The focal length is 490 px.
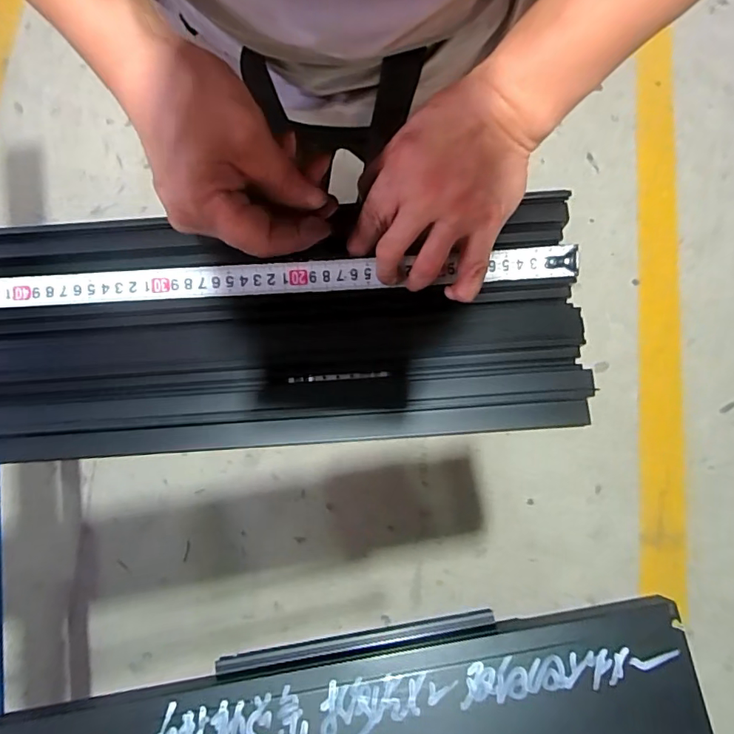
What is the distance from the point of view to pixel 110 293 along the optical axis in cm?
35.8

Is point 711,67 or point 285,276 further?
point 711,67

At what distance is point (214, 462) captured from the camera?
1217 millimetres

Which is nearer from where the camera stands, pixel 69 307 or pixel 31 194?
pixel 69 307

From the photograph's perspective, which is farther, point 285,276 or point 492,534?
point 492,534

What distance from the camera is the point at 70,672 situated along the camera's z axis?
3.710 ft

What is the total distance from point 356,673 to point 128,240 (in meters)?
0.34

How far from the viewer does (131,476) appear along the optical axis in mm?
1204

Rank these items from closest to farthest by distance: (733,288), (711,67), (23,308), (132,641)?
1. (23,308)
2. (132,641)
3. (733,288)
4. (711,67)

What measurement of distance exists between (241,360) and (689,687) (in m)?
0.34

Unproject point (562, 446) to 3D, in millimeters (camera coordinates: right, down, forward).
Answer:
(475, 193, 1198)

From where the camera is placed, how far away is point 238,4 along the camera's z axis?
293 mm

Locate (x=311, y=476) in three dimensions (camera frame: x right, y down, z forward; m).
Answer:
(-0.134, 0.266, 1.203)

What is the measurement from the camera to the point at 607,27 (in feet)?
0.91

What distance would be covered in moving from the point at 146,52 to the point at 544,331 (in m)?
0.30

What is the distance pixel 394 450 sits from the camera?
47.47 inches

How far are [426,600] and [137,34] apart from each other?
1153 mm

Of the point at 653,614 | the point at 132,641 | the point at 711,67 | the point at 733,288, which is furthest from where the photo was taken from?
the point at 711,67

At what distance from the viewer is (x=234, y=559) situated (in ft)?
3.78

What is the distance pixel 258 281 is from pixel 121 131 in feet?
4.37

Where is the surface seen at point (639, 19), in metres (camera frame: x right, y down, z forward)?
(0.151, -0.192, 0.273)

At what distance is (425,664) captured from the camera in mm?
296

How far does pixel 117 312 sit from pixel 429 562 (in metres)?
0.98
